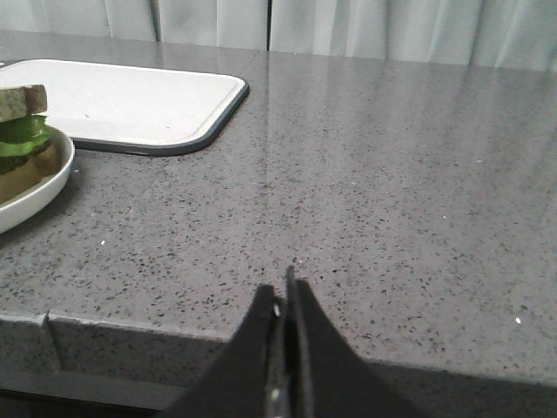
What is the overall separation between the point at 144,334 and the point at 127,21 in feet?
2.276

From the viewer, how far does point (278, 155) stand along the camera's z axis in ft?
1.199

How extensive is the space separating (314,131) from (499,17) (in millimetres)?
447

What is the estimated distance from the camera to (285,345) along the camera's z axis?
0.096 m

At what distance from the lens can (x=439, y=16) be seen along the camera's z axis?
66.9 centimetres

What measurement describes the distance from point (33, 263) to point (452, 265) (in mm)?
231

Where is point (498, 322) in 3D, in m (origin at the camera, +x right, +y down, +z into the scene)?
(0.107, 0.060, 0.208)

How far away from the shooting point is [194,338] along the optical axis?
19.3 cm

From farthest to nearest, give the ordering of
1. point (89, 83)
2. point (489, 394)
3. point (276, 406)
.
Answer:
point (89, 83) > point (489, 394) > point (276, 406)

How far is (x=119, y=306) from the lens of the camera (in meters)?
0.207

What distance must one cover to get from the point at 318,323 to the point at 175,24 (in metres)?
0.756

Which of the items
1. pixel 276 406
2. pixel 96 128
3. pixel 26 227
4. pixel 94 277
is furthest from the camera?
pixel 96 128

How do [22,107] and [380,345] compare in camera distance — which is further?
[22,107]

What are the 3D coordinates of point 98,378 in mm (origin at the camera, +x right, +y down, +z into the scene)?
(-85, 86, 208)

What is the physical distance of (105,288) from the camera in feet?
0.711

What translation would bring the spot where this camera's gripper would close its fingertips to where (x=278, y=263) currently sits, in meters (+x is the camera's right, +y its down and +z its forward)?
(-0.001, 0.004, 0.124)

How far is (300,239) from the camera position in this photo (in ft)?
0.854

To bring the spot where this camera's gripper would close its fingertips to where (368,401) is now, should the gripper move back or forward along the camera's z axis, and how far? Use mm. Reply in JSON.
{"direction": "back", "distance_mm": 52}

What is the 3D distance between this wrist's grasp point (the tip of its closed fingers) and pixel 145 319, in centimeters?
10.8

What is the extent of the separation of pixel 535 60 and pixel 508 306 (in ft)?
2.022

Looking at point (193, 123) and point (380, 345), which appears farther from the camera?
point (193, 123)

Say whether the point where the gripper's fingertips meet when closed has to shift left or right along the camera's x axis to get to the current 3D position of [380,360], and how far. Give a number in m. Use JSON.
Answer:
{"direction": "right", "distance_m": 0.042}

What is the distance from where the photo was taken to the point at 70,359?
205 mm

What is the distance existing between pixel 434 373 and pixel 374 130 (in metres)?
0.286

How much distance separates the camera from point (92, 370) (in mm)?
206

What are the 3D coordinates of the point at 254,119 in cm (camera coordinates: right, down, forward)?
(-2.2, -8.1, 44.0)

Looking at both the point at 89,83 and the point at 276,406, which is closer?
the point at 276,406
